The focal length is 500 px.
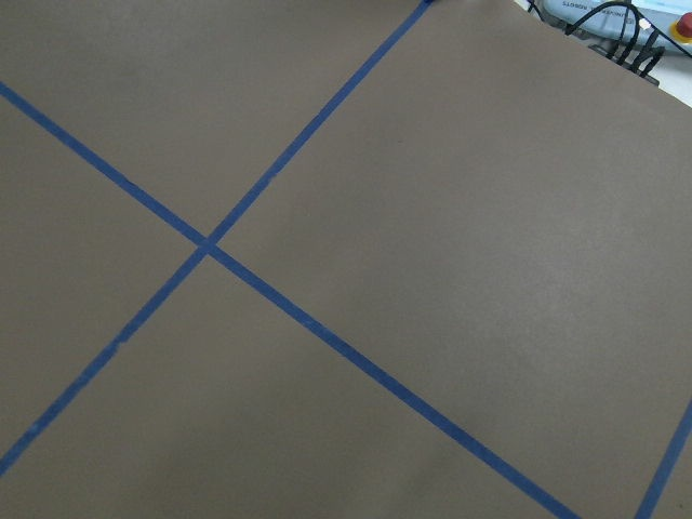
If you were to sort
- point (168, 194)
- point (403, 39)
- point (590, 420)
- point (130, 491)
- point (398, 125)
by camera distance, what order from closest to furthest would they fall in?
point (130, 491)
point (590, 420)
point (168, 194)
point (398, 125)
point (403, 39)

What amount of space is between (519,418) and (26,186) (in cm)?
45.3

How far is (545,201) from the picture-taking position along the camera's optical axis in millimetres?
451

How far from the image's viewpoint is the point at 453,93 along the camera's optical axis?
0.486 metres

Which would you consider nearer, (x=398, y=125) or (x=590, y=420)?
(x=590, y=420)

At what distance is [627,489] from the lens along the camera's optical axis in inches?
14.61

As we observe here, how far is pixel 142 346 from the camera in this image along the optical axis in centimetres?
39.1

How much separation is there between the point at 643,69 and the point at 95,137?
0.609 m

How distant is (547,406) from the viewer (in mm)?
390

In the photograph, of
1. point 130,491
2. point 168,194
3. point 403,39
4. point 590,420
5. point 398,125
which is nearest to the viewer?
point 130,491

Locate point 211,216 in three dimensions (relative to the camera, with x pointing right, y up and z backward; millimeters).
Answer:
(-117, 35, -431)

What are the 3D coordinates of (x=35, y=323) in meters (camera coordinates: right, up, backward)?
(-0.246, -0.052, -0.392)

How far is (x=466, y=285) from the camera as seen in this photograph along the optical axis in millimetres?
420

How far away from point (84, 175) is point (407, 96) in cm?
30.3

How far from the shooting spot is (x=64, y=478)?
0.356 m

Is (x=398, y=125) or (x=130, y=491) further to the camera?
(x=398, y=125)

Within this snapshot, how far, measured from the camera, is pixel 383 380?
391mm

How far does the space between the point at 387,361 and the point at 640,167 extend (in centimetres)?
30.3

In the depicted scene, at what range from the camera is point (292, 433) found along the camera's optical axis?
374 mm

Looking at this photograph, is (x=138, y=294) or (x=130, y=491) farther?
(x=138, y=294)

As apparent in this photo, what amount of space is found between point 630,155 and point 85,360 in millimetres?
508

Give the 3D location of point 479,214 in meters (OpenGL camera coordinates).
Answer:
(0.117, 0.038, -0.443)

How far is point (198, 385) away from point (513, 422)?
0.797 ft
